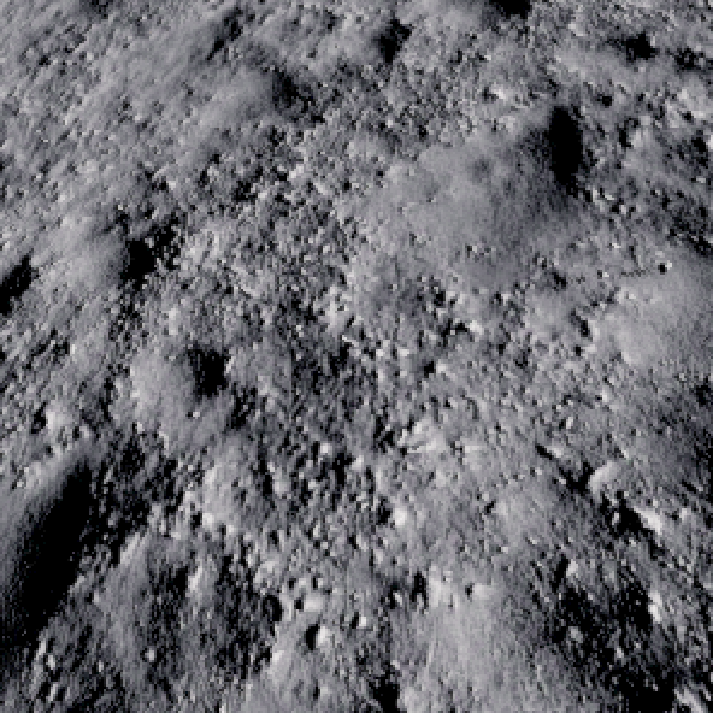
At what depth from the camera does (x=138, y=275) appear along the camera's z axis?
17.9 ft

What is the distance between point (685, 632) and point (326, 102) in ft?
15.1

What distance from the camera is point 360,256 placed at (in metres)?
5.19

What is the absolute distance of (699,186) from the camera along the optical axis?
5.06 meters

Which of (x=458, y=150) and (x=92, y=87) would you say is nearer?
(x=458, y=150)

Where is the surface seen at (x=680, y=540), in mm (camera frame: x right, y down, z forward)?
(1277, 705, 3746)

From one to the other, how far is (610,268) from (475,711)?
2.50 meters

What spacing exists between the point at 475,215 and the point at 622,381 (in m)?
1.50

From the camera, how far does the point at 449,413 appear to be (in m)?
4.33

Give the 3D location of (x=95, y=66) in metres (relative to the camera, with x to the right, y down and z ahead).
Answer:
(-2.87, -3.19, 7.77)

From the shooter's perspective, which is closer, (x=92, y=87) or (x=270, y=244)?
(x=270, y=244)

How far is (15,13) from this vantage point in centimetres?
918

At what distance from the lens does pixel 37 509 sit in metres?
4.33

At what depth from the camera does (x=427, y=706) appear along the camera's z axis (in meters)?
3.48

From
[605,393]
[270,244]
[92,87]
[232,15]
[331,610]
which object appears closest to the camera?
[331,610]

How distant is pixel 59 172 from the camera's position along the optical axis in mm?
6561

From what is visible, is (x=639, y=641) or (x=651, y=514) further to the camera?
(x=651, y=514)

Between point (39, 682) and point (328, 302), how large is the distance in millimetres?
2606

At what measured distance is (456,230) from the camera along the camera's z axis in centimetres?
519

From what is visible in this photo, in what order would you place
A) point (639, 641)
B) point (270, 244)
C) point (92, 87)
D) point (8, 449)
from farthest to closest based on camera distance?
point (92, 87)
point (270, 244)
point (8, 449)
point (639, 641)

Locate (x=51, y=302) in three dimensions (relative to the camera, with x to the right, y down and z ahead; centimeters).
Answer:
(-226, -39, 542)

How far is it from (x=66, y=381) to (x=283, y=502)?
5.78 ft

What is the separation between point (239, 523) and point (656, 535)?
1.86m
